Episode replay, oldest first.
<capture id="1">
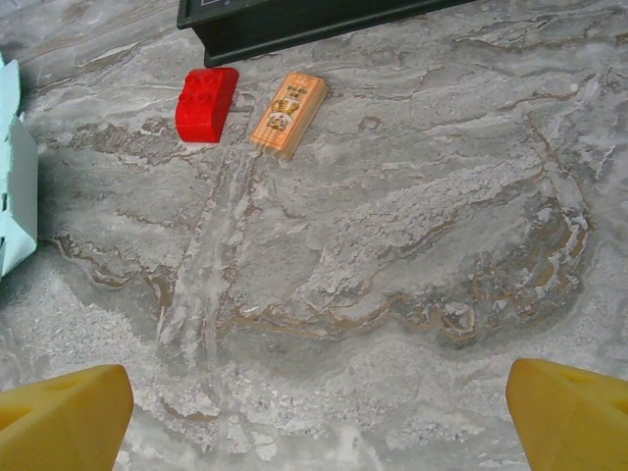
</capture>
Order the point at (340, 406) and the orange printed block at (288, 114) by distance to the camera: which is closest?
The point at (340, 406)
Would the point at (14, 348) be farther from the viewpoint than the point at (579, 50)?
Yep
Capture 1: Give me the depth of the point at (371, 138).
Approx. 25.5 centimeters
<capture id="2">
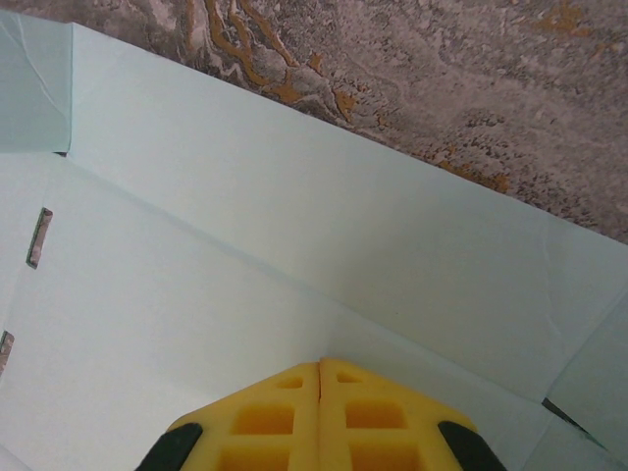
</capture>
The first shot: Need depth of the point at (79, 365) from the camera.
Approx. 25.5 centimeters
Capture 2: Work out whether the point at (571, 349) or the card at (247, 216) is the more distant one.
The card at (247, 216)
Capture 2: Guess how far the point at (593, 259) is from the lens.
Approx. 8.0 centimeters
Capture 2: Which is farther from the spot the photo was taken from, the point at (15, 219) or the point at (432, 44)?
The point at (15, 219)
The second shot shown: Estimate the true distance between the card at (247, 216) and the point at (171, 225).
Approx. 2.4 centimeters
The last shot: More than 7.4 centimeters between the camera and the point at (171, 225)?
Yep
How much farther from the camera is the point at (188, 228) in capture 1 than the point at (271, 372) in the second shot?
16.7 centimeters
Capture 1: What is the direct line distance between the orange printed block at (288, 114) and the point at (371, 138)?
Approx. 5.8 centimeters
